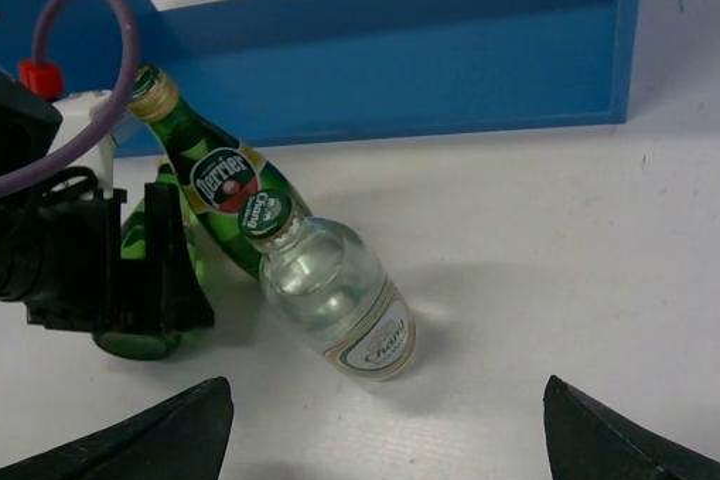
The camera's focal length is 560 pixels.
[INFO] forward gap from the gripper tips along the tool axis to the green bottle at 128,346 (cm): 17.5
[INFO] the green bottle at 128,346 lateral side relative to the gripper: left
